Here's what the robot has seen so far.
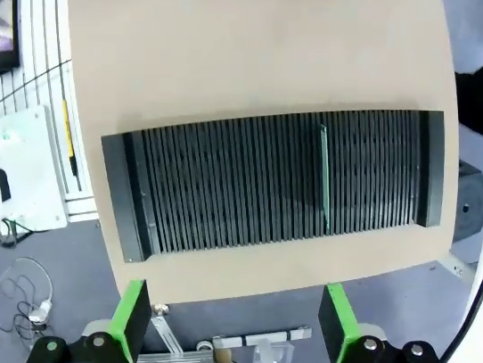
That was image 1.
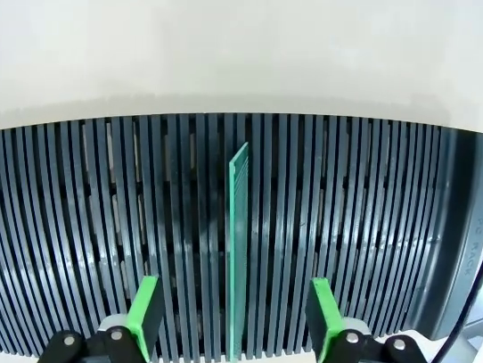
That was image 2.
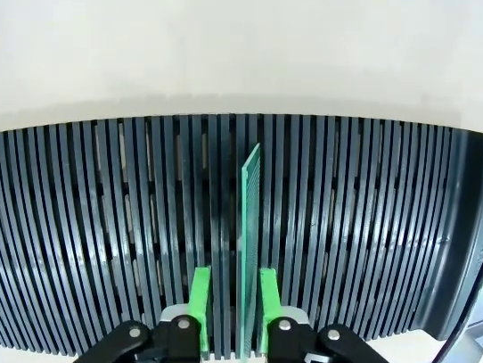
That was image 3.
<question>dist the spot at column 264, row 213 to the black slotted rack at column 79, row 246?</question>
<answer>About 0.120 metres</answer>
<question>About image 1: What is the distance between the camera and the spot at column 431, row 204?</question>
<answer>About 0.428 metres</answer>
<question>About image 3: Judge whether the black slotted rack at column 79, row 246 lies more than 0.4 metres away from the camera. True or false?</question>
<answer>False</answer>
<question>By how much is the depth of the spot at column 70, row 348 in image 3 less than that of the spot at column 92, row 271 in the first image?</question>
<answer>1.204 metres</answer>
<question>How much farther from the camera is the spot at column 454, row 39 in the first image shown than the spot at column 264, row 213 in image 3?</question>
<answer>1.062 metres</answer>
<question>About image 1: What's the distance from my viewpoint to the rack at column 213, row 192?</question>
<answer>About 0.427 metres</answer>
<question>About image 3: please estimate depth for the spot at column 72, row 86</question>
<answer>About 0.178 metres</answer>
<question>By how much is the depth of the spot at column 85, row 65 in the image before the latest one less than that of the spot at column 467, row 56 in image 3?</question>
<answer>0.032 metres</answer>
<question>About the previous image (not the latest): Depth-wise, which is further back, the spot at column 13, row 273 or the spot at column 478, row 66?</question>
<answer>The spot at column 478, row 66</answer>
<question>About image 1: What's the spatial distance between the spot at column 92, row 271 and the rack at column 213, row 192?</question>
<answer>About 1.268 metres</answer>
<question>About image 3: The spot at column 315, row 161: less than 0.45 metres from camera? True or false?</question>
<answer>True</answer>
